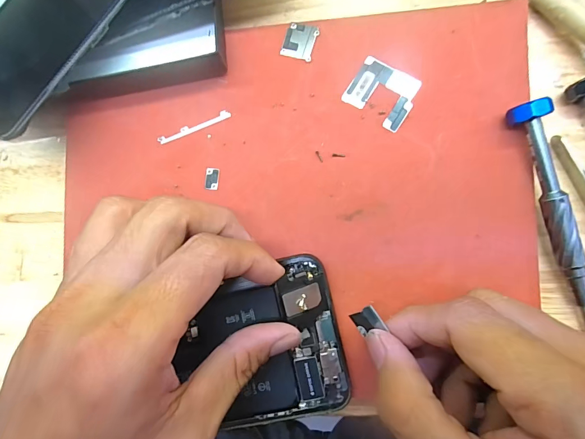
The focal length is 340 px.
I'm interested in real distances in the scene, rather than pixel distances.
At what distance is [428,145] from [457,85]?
33 mm

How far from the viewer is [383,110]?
0.17 m

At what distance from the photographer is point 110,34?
17.3 cm

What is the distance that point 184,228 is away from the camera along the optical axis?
132 mm

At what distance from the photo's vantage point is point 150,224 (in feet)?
0.41

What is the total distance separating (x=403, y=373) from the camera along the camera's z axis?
0.425ft

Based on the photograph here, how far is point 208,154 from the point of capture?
0.19 m

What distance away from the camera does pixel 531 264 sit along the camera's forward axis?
16.4 cm

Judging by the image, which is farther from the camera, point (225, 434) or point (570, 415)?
point (225, 434)

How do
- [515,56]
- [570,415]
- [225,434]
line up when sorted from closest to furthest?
[570,415], [515,56], [225,434]

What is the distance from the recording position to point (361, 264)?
17.3 centimetres

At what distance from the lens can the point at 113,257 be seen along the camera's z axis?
0.12 meters

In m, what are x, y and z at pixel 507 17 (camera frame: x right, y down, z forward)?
(0.106, -0.099, 0.167)

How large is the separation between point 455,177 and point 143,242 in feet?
0.48

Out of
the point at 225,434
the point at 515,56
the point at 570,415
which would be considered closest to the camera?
the point at 570,415

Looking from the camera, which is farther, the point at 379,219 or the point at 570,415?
the point at 379,219

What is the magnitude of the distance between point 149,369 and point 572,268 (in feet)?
0.59

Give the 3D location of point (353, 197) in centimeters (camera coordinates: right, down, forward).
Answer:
(3.1, -1.1, 17.5)

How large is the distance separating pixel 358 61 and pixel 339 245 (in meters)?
0.10

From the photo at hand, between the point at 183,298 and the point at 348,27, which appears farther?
the point at 348,27

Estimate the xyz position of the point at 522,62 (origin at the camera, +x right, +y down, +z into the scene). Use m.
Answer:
(0.113, -0.077, 0.167)

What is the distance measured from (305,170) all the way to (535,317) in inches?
4.56
